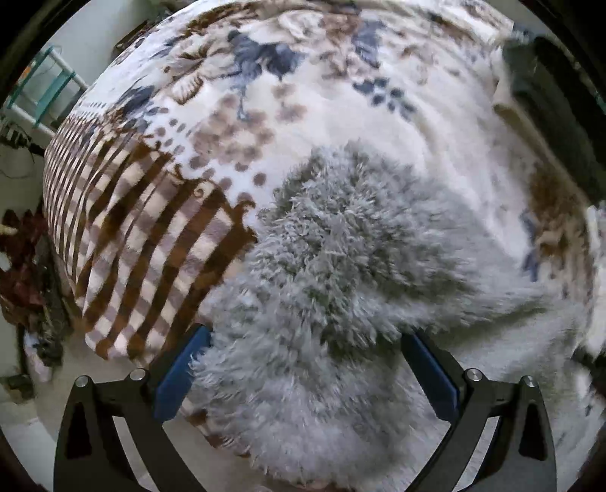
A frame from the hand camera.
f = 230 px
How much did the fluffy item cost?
The photo doesn't show its price, so I can't tell.

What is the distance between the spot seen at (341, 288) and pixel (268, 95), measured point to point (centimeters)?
18.7 cm

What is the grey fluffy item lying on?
A patterned blanket

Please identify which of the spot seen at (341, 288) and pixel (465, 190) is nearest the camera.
The spot seen at (341, 288)

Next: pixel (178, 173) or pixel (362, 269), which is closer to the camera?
Pixel (362, 269)

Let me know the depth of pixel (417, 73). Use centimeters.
19.0 cm

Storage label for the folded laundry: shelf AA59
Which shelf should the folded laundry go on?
Shelf AA59

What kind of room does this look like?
Probably a bedroom

